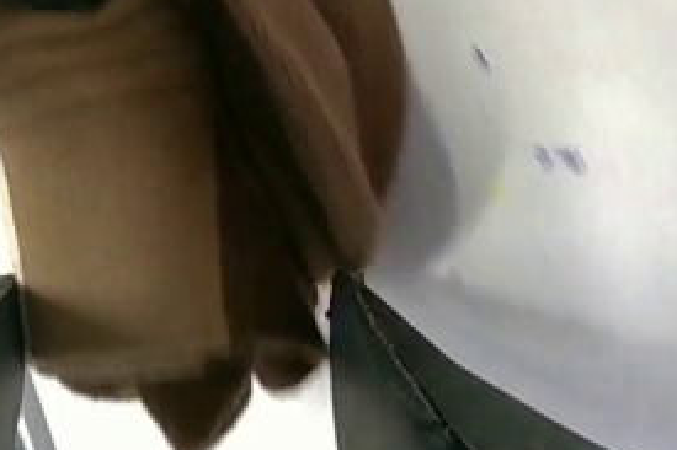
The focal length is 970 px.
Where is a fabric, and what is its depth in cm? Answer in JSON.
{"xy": [198, 136], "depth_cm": 13.9}
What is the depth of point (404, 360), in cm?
10.7
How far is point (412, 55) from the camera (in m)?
0.133
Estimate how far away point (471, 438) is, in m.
0.085
